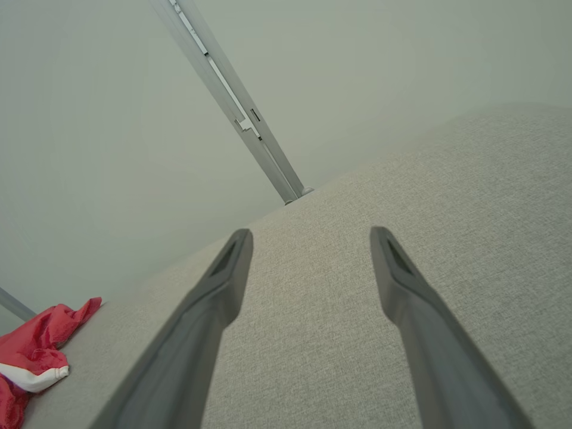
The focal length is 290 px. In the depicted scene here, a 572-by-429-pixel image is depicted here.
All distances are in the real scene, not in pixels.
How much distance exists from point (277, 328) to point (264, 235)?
7.49 inches

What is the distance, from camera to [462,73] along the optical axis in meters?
0.704

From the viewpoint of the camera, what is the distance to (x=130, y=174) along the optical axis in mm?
816

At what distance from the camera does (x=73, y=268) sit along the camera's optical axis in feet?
3.142

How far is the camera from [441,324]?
68 mm

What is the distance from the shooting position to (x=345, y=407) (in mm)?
204

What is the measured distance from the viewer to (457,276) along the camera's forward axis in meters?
0.232

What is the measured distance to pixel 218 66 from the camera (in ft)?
2.309

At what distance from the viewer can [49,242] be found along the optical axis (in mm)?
911

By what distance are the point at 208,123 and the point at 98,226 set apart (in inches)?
18.43

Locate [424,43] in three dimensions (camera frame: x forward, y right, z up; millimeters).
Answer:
(674, 331, 409)

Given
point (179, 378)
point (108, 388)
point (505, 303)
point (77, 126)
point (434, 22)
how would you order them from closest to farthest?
point (179, 378) → point (505, 303) → point (108, 388) → point (434, 22) → point (77, 126)

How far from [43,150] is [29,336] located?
48.9 centimetres

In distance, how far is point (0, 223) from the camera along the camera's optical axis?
87.9 centimetres

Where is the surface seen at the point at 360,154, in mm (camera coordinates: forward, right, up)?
(805, 209, 167)

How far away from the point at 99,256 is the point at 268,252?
0.774 meters

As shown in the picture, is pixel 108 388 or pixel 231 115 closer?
pixel 108 388

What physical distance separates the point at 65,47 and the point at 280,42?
490mm

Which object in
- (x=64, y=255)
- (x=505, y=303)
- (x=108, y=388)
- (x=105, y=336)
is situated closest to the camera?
(x=505, y=303)

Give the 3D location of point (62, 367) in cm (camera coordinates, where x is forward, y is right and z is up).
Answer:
(44.3, -33.4, -22.9)

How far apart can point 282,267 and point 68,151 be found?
74.3 centimetres

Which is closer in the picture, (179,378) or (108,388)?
(179,378)

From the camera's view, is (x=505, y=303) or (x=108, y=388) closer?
(x=505, y=303)
